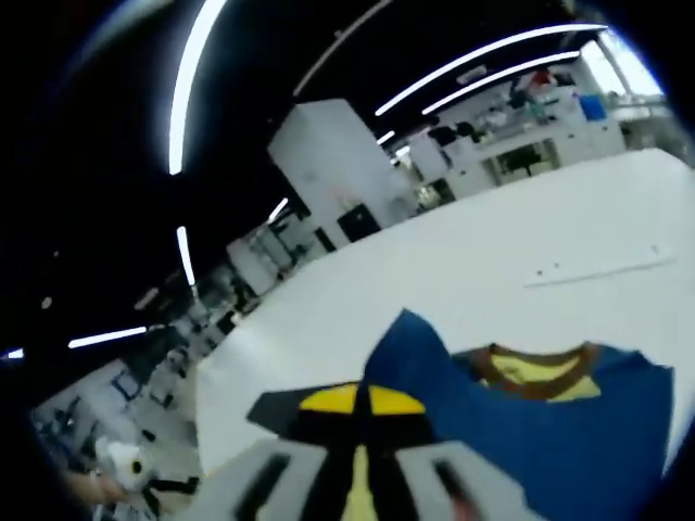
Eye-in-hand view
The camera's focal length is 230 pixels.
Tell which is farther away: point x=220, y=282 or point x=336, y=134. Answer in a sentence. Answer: Between point x=220, y=282 and point x=336, y=134, the more distant from the lens is point x=220, y=282.
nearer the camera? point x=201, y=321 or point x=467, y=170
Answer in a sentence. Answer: When point x=201, y=321 and point x=467, y=170 are compared by distance to the camera, the closer is point x=467, y=170.
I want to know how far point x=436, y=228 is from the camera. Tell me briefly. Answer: The distance between the lens and point x=436, y=228 is 0.74 metres.
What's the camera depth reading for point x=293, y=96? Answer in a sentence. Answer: From where the picture was taken, point x=293, y=96 is about 2.21 metres away.
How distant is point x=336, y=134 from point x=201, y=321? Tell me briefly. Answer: The distance from point x=201, y=321 to point x=336, y=134 is 4.83 metres.
